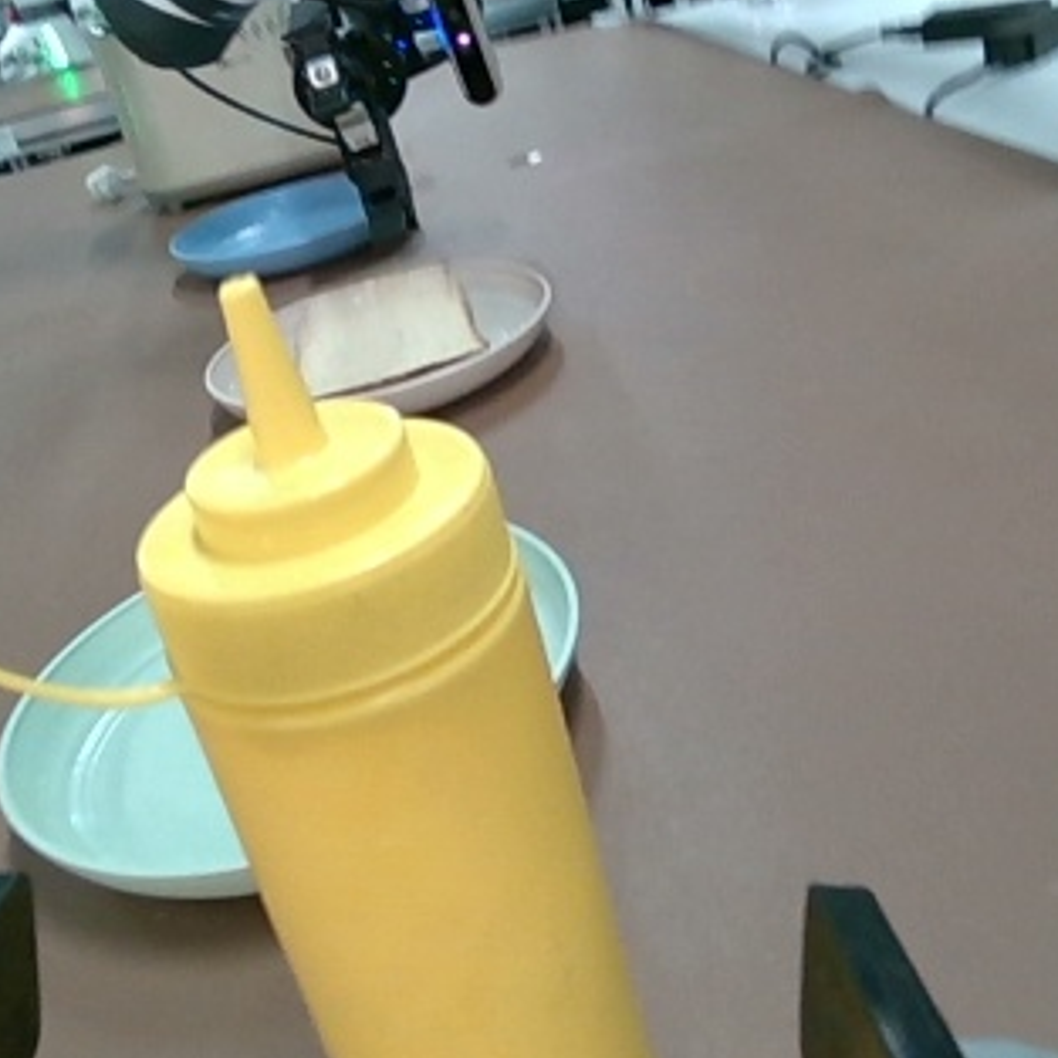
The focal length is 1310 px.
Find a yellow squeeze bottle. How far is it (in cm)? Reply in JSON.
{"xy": [332, 583], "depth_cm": 19.1}
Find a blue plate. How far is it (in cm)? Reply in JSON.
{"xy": [312, 221], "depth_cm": 105.5}
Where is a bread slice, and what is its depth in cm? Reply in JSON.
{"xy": [387, 329], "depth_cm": 75.4}
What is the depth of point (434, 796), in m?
0.208
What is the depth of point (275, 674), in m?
0.190
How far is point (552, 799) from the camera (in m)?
0.230
